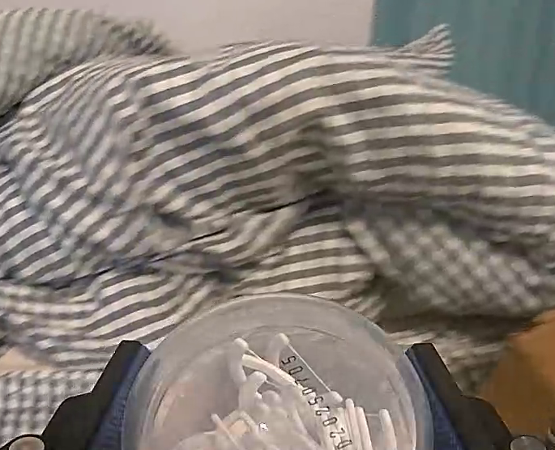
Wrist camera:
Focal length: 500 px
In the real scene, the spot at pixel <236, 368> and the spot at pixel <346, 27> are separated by 1.4 m, point to point.
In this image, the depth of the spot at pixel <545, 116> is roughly 1.8 m.
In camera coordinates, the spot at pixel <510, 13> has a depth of 1.5 m.
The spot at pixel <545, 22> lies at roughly 1.5 m from the camera.
